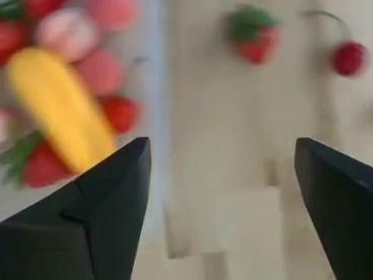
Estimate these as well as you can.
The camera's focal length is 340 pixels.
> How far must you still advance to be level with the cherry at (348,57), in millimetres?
For the fingertips to be even with the cherry at (348,57), the arm must advance 133 mm.
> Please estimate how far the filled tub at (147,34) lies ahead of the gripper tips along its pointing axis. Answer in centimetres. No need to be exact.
Ignoring sideways offset, the filled tub at (147,34) is ahead of the fingertips along the gripper's pointing direction by 14 cm.
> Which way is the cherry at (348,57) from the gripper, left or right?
With the gripper as reference, the cherry at (348,57) sits to the right.
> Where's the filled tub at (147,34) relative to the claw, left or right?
For alignment with the filled tub at (147,34), the direction of travel is left.
